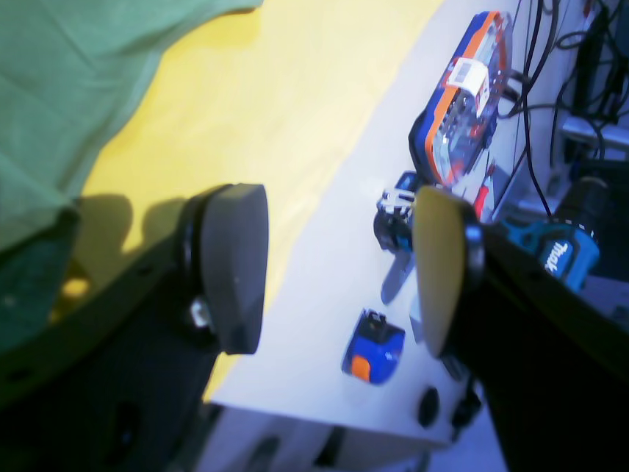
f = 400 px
Operator: Estimate the distance that separates pixel (372, 252) and pixel (488, 150). I need it in millimeters.
Robot: 332 millimetres.
Operator: I'm trying to figure out if pixel (234, 366) or pixel (65, 17) is closer to the camera. Which?
Robot: Pixel (65, 17).
Operator: For this image, is pixel (372, 252) less than 300 millimetres away from the camera? Answer yes or no.
Robot: No.
